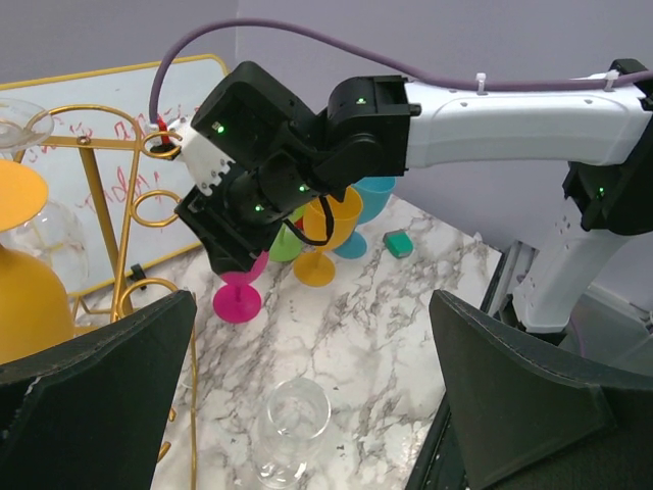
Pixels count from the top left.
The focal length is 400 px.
(1) camera to point (33, 76) distance pls
In cm, please. Answer in a sentence.
Solution: Point (33, 76) sits about 57.3 cm away.
(2) camera to point (474, 274) distance pls
In cm, please. Answer in a sentence.
Solution: Point (474, 274) sits about 77.4 cm away.
(3) camera to point (198, 247) distance pls
In cm, please. Answer in a sentence.
Solution: Point (198, 247) sits about 68.5 cm away.
